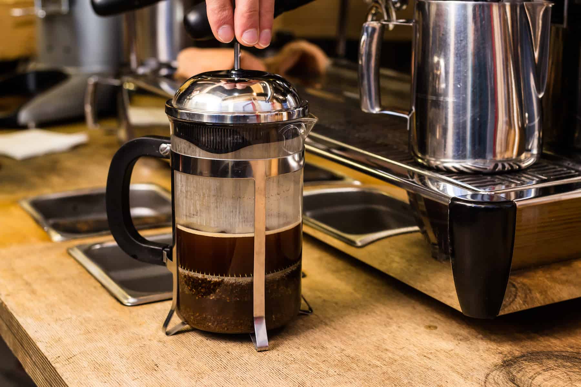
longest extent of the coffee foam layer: 9.8 cm
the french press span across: 15.4 cm
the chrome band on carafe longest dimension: 10.1 cm
